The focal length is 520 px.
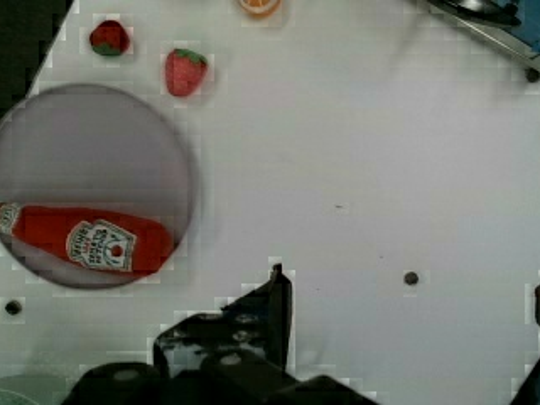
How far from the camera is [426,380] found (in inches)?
23.40

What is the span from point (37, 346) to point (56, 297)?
0.192ft

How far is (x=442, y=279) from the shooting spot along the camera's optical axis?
602mm

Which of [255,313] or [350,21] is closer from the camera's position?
[255,313]

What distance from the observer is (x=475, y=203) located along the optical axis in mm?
605

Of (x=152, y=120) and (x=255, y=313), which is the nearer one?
(x=255, y=313)

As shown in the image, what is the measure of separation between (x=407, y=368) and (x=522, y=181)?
0.260 metres

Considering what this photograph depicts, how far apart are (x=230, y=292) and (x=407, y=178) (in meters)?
0.249

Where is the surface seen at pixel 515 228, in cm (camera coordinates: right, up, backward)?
(29.1, -3.1, -60.1)

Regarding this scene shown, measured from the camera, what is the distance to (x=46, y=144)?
597mm

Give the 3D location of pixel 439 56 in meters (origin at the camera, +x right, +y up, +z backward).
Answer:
(0.206, 0.177, -0.618)

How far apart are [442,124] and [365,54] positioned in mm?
125

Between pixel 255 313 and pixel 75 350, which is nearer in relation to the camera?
pixel 255 313

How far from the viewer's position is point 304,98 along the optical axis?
0.618 metres

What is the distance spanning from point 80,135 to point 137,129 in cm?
6.3

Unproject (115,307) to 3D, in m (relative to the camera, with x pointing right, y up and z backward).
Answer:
(-0.178, -0.122, -0.622)

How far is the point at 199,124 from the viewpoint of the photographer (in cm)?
61.6

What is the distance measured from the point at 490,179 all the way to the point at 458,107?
0.095m

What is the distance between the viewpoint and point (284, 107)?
61.8cm

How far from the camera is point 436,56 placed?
24.34 inches

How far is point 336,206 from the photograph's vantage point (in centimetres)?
61.5
